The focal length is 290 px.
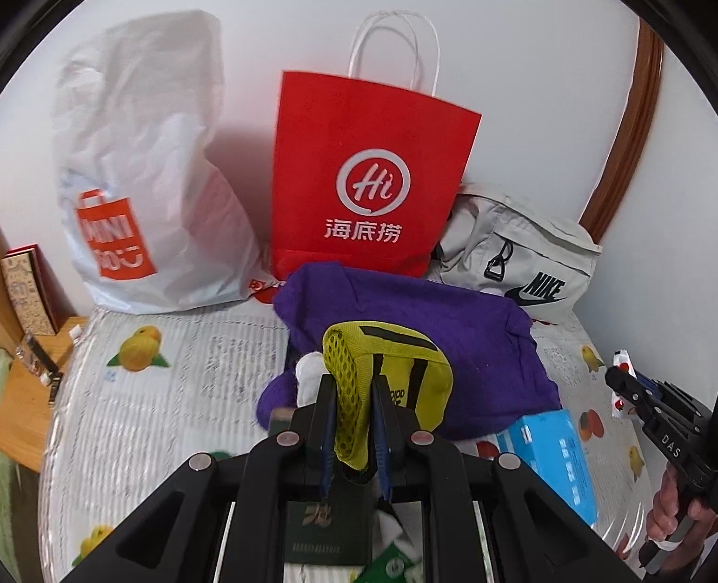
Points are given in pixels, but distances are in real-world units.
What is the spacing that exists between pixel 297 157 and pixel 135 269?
0.203 m

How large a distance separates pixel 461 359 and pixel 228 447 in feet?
0.949

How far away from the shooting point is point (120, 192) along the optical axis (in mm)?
164

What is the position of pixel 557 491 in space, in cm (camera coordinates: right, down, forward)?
(19.5, 18.8, 17.3)

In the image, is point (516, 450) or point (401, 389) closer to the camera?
point (401, 389)

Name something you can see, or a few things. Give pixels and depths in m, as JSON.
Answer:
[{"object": "purple garment", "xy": [474, 341], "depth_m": 0.372}, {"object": "white Miniso plastic bag", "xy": [143, 197], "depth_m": 0.177}, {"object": "red Haidilao paper bag", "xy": [367, 183], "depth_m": 0.309}]

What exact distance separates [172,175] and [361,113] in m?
0.189

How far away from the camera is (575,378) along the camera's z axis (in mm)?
369

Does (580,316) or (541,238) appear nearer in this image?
(541,238)

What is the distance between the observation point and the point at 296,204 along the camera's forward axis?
1.033 feet

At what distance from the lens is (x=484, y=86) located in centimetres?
33.6

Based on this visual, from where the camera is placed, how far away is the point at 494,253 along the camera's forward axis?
1.279 ft

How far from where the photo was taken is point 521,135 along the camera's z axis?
402mm

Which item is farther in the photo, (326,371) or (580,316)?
(580,316)

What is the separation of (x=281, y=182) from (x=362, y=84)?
0.139 m

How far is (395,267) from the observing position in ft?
1.319

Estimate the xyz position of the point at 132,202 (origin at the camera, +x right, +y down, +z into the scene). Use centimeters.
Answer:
(-18.7, -7.9, 17.4)

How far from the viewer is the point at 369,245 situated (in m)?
0.371
